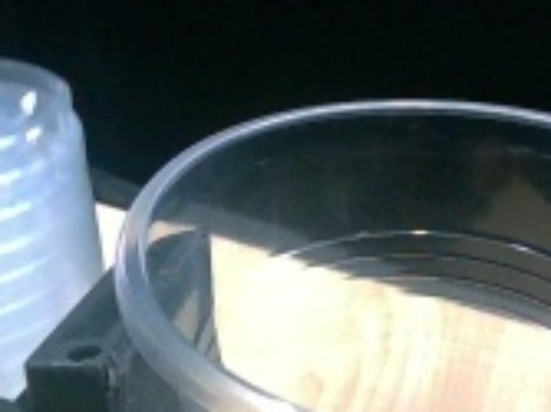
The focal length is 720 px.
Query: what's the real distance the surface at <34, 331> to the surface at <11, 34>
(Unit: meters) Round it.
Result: Approximately 1.40 meters
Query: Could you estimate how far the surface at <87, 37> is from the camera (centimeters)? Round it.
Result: Approximately 145 centimeters
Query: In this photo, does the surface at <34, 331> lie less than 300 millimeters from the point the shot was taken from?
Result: Yep
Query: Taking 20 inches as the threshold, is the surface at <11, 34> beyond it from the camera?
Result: Yep
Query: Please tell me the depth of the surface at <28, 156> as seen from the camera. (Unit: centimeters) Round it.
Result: Approximately 11 centimeters
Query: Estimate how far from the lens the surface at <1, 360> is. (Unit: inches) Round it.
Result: Approximately 5 inches
